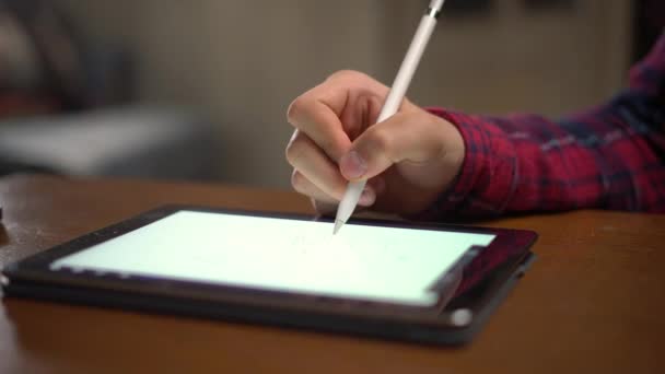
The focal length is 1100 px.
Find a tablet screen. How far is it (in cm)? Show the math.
Pixel: (283, 256)
Opposite edges: (54, 263), (487, 243)
Span in pixels = √((487 - 54)² + (263 - 243)²) = 433 px
Real span ≈ 21.5 cm
Depth = focal length · real span / span in pixels = 1100 · 21.5 / 433 = 54.6 cm
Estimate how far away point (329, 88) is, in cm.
67.0
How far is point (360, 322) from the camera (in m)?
0.476
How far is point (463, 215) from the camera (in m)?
0.693
